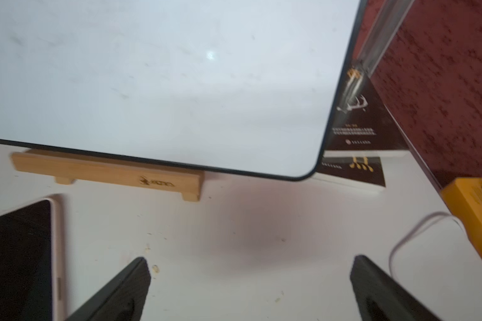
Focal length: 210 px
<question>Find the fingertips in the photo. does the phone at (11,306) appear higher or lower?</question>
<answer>In the photo, the phone at (11,306) appears lower than the fingertips.</answer>
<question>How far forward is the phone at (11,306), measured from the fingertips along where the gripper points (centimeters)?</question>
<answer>Along the gripper's pointing direction, the phone at (11,306) lies ahead of the fingertips by 4.9 cm.</answer>
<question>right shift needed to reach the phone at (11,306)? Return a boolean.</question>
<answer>False</answer>
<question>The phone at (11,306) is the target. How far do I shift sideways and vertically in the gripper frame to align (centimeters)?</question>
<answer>The alignment correction needed for the phone at (11,306) in the end effector's frame is 21.5 cm to the left and 11.8 cm down.</answer>
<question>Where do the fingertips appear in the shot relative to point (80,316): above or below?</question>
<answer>In the shot, the fingertips are above point (80,316).</answer>
